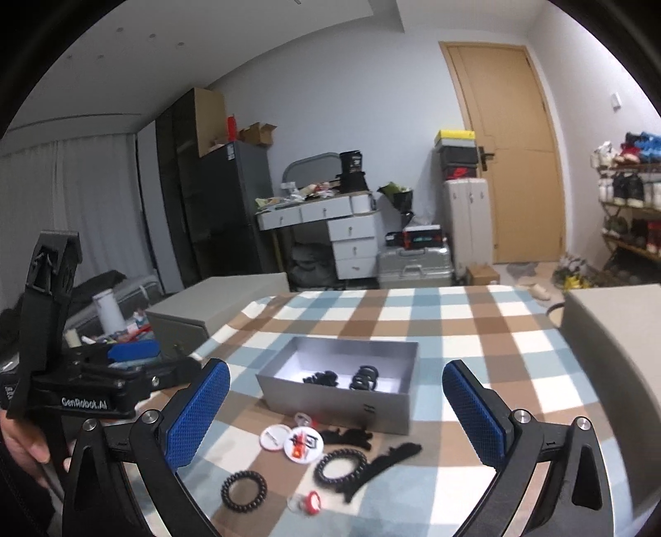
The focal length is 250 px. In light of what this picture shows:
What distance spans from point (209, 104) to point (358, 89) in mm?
1620

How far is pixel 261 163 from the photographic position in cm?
218.5

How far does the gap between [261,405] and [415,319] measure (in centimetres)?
32.5

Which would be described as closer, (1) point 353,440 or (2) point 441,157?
(1) point 353,440

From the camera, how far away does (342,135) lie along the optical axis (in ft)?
6.574

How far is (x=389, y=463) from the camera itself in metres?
0.200

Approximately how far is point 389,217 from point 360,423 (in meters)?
2.020

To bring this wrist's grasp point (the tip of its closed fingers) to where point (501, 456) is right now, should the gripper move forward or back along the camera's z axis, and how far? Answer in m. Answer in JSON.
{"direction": "back", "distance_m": 0.078}

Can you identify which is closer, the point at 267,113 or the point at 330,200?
the point at 330,200

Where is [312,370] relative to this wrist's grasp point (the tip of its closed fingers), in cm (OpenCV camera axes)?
(-3.9, 9.3, 25.0)

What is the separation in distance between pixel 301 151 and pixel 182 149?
1.334 meters

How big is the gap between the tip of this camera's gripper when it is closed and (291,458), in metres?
0.180

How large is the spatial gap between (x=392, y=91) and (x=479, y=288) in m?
2.069

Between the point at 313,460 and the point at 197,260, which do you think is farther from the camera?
the point at 197,260

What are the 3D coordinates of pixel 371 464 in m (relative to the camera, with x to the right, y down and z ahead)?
(0.032, 0.170, 0.201)

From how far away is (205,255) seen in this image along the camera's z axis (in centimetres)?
242.6

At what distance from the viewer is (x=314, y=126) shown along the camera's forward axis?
204.4cm

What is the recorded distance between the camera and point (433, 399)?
0.919 feet

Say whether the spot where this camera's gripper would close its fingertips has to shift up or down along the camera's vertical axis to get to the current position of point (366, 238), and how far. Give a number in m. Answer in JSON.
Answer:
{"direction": "up", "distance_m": 0.387}

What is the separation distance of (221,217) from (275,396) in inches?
87.79

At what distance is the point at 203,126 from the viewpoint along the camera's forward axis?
1.985 metres

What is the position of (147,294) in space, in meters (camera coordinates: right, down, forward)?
(-1.372, 0.050, 1.464)

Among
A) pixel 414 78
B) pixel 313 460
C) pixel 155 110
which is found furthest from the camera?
pixel 155 110

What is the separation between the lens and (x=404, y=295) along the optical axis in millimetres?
615

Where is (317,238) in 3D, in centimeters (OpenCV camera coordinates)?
(-19.0, -46.4, 237.5)

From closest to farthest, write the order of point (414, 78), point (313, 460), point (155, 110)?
point (313, 460) → point (414, 78) → point (155, 110)

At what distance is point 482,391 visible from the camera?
0.078 meters
